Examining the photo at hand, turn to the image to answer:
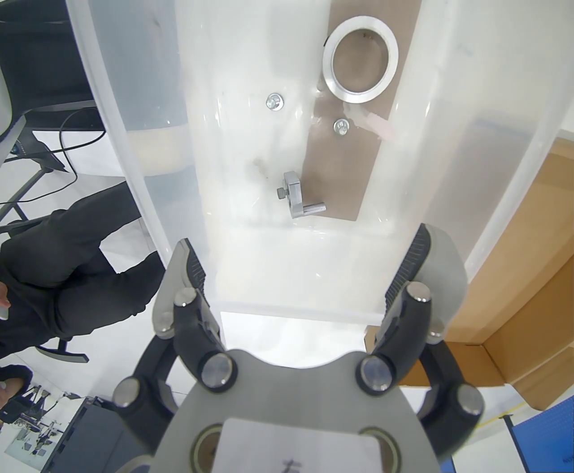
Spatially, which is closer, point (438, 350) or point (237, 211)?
point (438, 350)

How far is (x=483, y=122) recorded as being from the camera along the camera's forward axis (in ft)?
0.540

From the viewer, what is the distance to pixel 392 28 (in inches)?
5.40

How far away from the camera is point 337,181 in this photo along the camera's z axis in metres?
0.202

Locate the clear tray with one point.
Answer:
(133, 112)

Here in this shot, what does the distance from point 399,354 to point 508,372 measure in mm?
403

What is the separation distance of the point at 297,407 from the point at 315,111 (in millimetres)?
181

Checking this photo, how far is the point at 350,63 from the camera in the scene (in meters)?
0.149

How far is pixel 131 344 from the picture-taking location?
2002mm

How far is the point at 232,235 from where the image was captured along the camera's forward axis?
24.7 cm

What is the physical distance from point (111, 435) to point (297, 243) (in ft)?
15.796

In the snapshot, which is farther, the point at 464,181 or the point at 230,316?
the point at 230,316

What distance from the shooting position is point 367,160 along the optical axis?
0.622ft

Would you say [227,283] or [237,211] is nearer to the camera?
[237,211]

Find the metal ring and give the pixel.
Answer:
[359, 60]

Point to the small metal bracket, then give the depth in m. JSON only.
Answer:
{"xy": [297, 199], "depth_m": 0.197}

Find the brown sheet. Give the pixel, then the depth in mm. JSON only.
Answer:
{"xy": [345, 178], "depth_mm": 200}

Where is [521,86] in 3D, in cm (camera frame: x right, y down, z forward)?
(17.3, -10.5, 14.8)

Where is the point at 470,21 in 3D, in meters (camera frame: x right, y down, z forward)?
(0.118, -0.137, 0.130)

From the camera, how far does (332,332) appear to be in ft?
1.147

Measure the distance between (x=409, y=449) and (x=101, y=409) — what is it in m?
5.420
